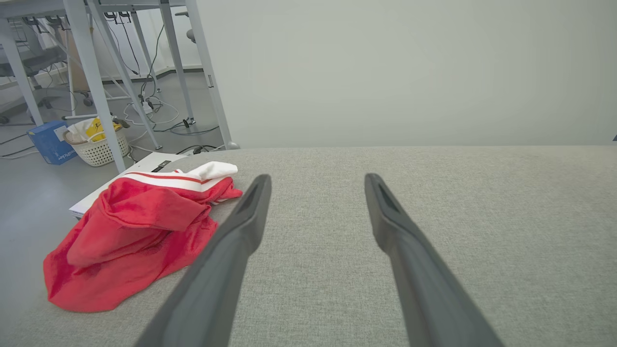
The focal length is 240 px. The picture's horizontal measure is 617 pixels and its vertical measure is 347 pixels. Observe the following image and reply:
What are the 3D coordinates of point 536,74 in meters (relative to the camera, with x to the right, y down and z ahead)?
(0.562, -0.224, 0.548)

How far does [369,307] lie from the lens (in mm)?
211

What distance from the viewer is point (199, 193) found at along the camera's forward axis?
0.917 feet

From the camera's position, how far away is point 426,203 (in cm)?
31.0

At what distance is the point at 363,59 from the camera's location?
0.58 m

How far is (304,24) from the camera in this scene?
54.9cm

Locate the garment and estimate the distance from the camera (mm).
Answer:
(134, 236), 220 mm

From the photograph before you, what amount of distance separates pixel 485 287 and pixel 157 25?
334.2cm

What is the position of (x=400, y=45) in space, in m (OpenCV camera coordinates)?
(0.221, -0.285, 0.550)

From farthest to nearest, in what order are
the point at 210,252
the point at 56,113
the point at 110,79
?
the point at 110,79, the point at 56,113, the point at 210,252

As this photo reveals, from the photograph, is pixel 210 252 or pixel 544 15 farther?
pixel 544 15

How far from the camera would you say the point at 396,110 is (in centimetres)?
64.1

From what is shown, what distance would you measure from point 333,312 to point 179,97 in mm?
2326

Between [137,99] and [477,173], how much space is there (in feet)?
4.71

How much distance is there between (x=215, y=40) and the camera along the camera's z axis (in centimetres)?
59.3

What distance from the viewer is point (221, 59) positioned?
0.62 metres

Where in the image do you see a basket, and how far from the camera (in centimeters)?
[96,146], 112.9 centimeters

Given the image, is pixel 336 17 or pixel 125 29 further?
pixel 125 29

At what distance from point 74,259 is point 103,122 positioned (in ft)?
3.04
